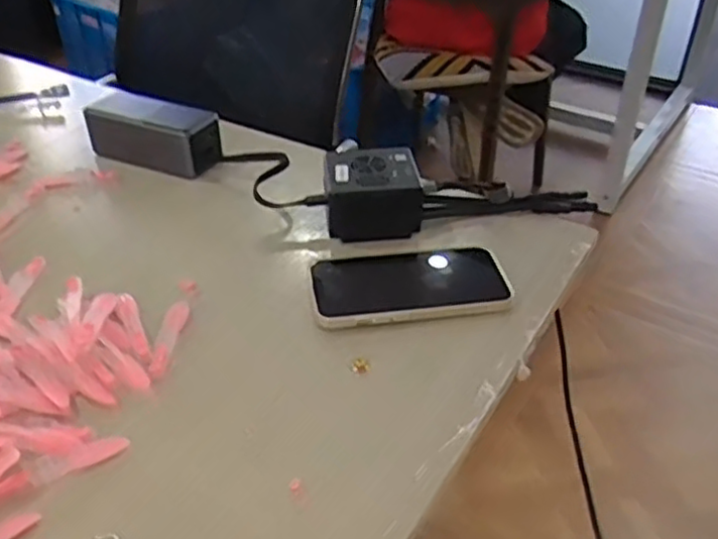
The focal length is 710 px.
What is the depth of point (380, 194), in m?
0.57
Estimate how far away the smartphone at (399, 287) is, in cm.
52.6
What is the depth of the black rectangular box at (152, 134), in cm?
68.4
